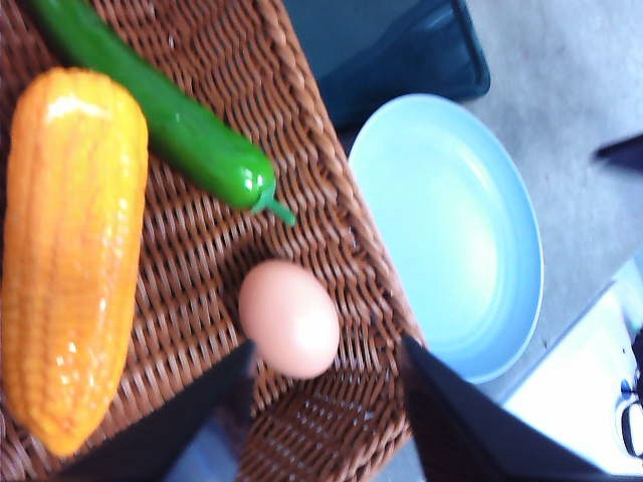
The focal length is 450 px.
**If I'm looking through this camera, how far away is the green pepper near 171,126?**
about 20.8 cm

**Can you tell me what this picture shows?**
A woven brown basket holds a yellow corn cob, a long green pepper and a pinkish-tan egg, with a pale blue oval dish and a dark container beside it and blurry dark gripper fingers at the bottom.

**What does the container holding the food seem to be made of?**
Woven brown wicker

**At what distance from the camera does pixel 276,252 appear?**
about 24.9 cm

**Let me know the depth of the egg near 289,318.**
about 21.0 cm

